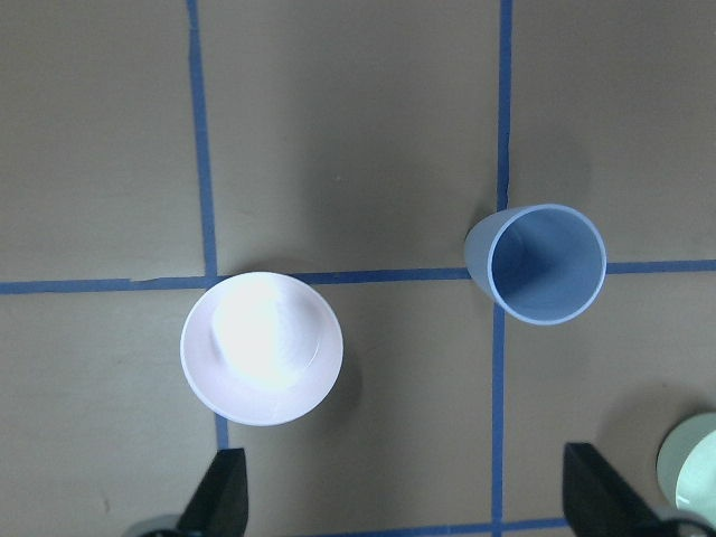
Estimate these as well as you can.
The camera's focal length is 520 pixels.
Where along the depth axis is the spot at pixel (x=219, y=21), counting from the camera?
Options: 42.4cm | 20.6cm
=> 42.4cm
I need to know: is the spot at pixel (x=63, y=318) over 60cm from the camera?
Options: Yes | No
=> No
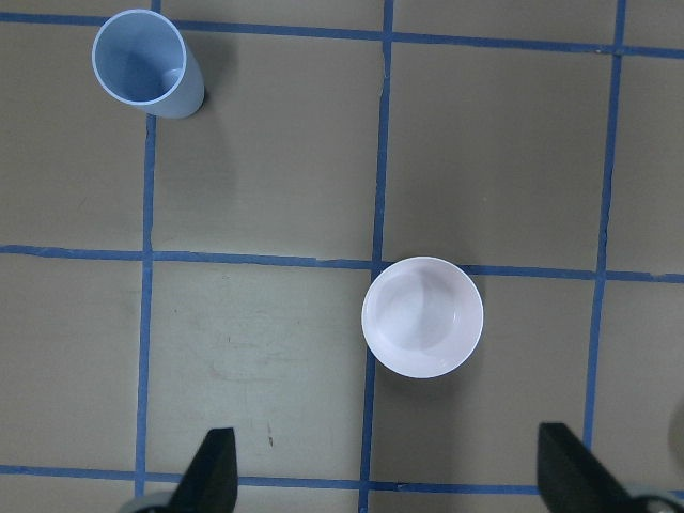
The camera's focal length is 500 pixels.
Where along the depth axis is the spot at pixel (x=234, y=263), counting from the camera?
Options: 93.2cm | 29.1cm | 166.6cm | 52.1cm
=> 52.1cm
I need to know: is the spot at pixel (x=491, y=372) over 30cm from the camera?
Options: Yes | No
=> Yes
